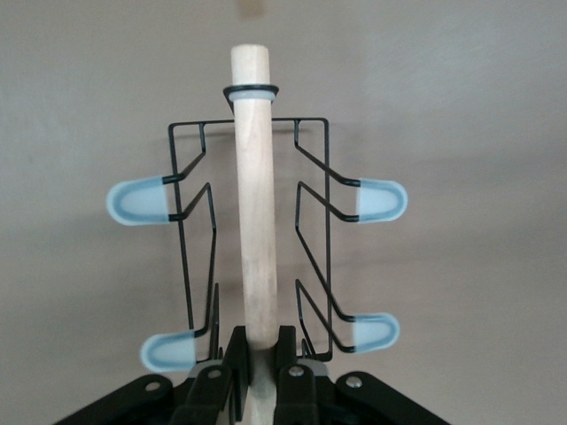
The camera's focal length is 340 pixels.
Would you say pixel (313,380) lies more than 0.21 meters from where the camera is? No
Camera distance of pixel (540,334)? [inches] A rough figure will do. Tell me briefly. Pixel (540,334) appears at a camera distance of 15 inches.
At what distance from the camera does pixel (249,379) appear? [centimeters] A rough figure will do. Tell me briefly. Pixel (249,379) lies at roughly 15 centimeters from the camera.
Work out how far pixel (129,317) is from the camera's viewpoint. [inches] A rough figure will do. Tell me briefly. The depth of pixel (129,317) is 14 inches.
